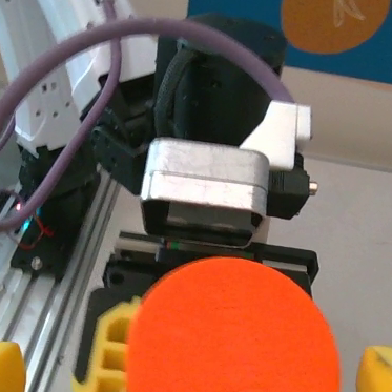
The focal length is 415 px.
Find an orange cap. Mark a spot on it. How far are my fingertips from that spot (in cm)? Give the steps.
Where the fingertips would meet: at (192, 364), depth: about 9.4 cm
Orange cap: at (232, 363), depth: about 9.2 cm
Forward = object depth - fingertip depth = 9.2 - 9.4 = -0.2 cm
Right of the fingertips: about 0.9 cm
Down from the fingertips: about -0.1 cm
Distance = sqrt(forward^2 + right^2 + down^2) = sqrt((-0.2)^2 + 0.9^2 + (-0.1)^2) = 0.9 cm
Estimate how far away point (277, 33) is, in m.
0.22
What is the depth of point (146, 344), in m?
0.09
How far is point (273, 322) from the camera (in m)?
0.10
